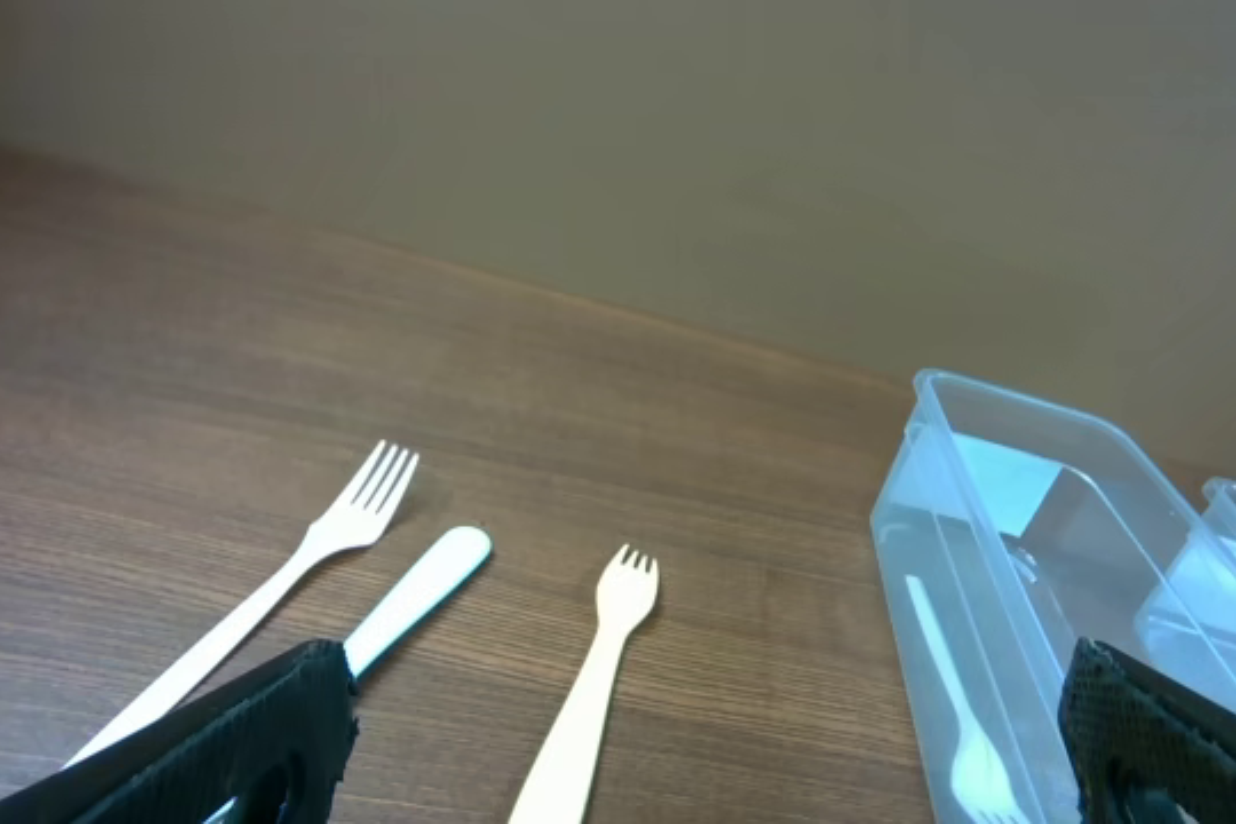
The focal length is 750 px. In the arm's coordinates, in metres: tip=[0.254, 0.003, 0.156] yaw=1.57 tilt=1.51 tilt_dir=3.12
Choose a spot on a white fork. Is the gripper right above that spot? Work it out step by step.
White fork: at (351, 525)
Going straight down, the gripper lands: below the picture
Offset right in the picture ≈ -0.115 m
Offset up in the picture ≈ 0.195 m
Picture right, in the arm's axes = (cos(yaw), sin(yaw)) = (cos(1.57), sin(1.57)) = (0.001, 1.000)
Picture up, in the arm's axes = (-sin(yaw), cos(yaw)) = (-1.000, 0.001)
Move = offset right * picture right + offset up * picture up = -0.115 * (0.001, 1.000) + 0.195 * (-1.000, 0.001) = (-0.195, -0.115) m
New position = tip + move = (0.254, 0.003) + (-0.195, -0.115) = (0.059, -0.112) m
Length of the move = sqrt((-0.195)^2 + (-0.115)^2) = 0.226 m
Lined up (within 0.02 m)? 0.226 >= 0.02, so no
